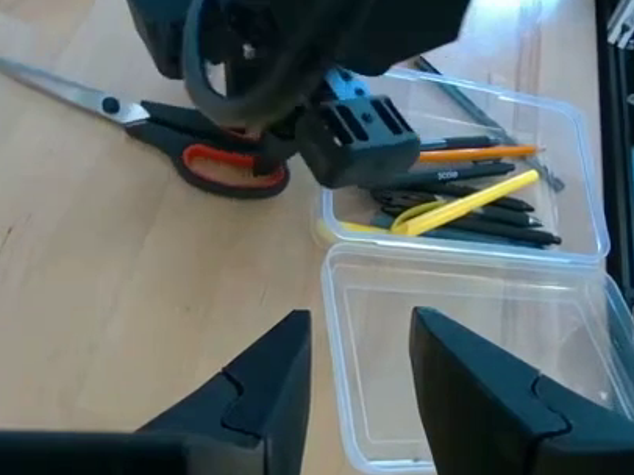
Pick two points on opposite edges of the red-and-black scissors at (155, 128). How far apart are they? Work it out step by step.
True span ≈ 17.3 cm
Edges: (29, 65), (281, 191)
Span in the image = √((281 − 29)² + (191 − 65)²) = 282 px
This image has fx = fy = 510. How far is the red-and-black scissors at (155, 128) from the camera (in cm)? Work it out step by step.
Distance from the camera = focal length × true span / span in the image = 510 × 17.3 / 282 = 31.3 cm
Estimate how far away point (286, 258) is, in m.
0.31
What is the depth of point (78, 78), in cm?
31.6
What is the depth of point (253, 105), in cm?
21.6
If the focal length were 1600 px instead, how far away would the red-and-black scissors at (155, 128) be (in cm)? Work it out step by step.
Distance from the camera = focal length × true span / span in the image = 1600 × 17.3 / 282 = 98.2 cm
